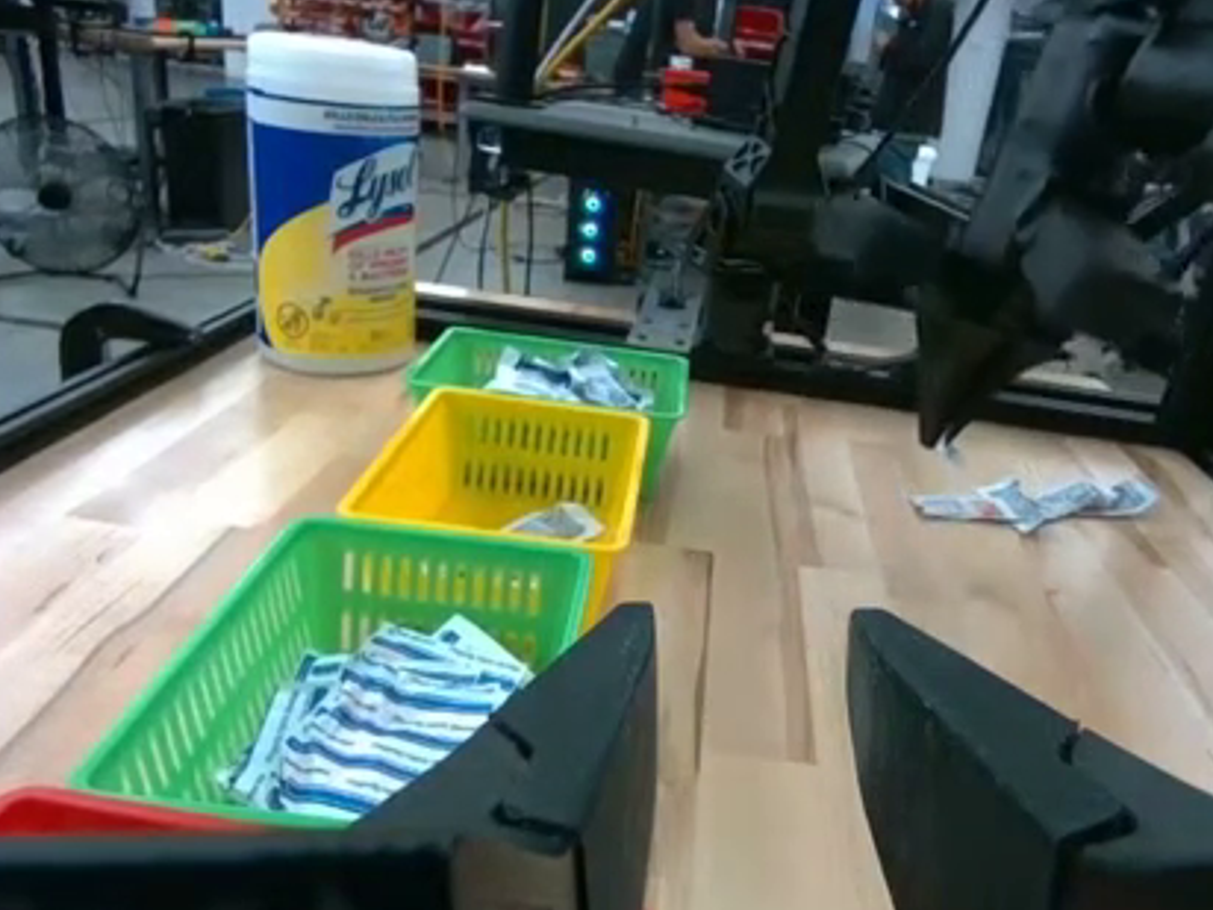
(1) Measure the width of the wipes tub at x=334, y=201 from the image. Use centimeters.
Solution: 10.6 cm
(2) How long do you think the wipes tub at x=334, y=201 is? Use centimeters.
Solution: 21.5 cm
